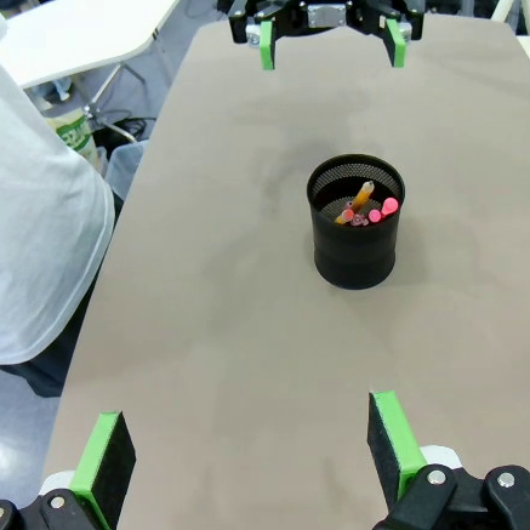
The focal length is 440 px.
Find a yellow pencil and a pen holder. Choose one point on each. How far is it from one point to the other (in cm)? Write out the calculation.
Yellow pencil: pixel (368, 187), depth ≈ 36.4 cm
Pen holder: pixel (354, 256), depth ≈ 37.1 cm
Gap in the image plane ≈ 6.1 cm
Depth gap = 37.1 - 36.4 = 0.7 cm
Straight-line distance = sqrt(gap in the image plane^2 + depth gap^2) = sqrt(6.1^2 + 0.7^2) = 6.1 cm
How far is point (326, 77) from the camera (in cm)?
59.3
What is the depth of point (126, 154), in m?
1.830
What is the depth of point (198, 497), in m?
0.350
